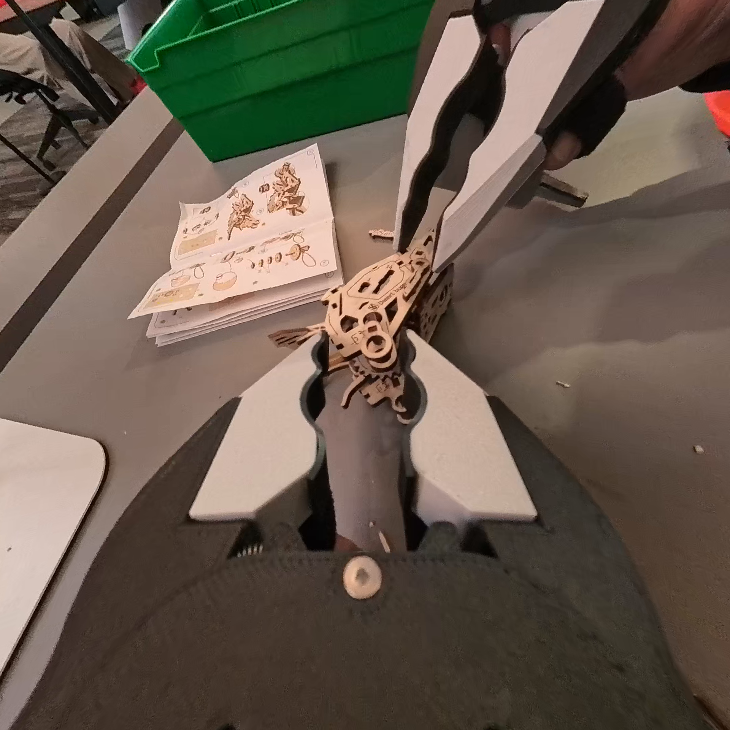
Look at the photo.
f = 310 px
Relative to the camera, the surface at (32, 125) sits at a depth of 297.0 cm.
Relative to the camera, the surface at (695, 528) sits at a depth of 13.0 cm.
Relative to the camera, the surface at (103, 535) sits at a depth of 19.0 cm.
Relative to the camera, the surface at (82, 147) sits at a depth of 239.4 cm.
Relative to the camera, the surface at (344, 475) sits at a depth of 17.4 cm.
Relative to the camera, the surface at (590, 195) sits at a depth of 22.1 cm.
